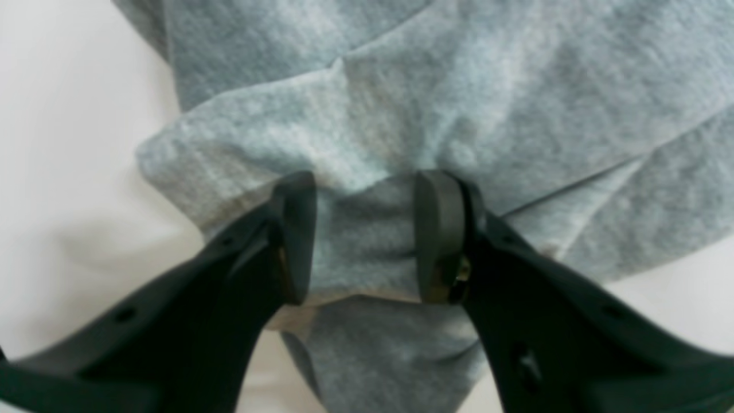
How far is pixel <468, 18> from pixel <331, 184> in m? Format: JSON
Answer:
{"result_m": 0.073}
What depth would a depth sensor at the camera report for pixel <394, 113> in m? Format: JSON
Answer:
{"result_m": 0.108}
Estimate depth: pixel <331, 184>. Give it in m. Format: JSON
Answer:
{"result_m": 0.110}
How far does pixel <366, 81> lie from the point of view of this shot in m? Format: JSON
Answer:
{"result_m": 0.111}
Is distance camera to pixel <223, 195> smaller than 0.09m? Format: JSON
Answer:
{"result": false}
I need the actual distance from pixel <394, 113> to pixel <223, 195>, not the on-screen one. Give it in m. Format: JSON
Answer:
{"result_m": 0.067}
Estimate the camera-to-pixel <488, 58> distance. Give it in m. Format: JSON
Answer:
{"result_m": 0.107}
